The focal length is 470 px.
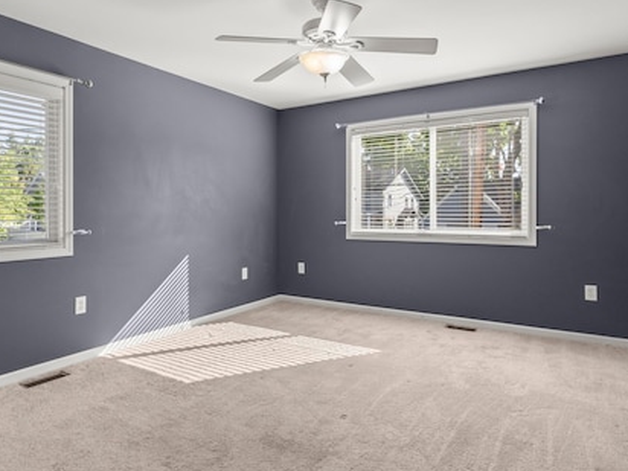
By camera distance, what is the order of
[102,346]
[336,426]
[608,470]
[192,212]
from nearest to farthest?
[608,470], [336,426], [102,346], [192,212]

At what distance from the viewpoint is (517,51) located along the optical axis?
364cm

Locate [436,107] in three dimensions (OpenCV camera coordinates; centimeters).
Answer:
(120, -126, 456)

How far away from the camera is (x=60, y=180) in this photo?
10.6 ft

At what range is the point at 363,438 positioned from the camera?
2.33 m

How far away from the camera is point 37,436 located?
230 centimetres

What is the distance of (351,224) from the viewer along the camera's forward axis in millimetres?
5146

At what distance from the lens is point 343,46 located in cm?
268

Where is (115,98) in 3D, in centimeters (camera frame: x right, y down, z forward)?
(-158, -109, 359)

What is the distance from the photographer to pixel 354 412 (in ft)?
8.61

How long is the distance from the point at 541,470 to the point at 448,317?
8.40 ft

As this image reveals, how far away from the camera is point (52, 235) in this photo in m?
3.23

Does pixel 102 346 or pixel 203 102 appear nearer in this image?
pixel 102 346

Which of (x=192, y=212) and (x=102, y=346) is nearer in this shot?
(x=102, y=346)

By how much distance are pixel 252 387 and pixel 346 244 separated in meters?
2.49

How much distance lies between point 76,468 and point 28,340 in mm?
1406

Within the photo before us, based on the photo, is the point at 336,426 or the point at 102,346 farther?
the point at 102,346

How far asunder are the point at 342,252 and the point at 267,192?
3.65ft

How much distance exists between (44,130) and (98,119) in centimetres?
42

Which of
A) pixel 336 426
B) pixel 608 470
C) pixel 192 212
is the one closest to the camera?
pixel 608 470

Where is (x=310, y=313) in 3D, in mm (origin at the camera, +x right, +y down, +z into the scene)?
(-48, 807, 4989)

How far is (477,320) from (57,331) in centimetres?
354

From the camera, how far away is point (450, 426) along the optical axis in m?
2.48
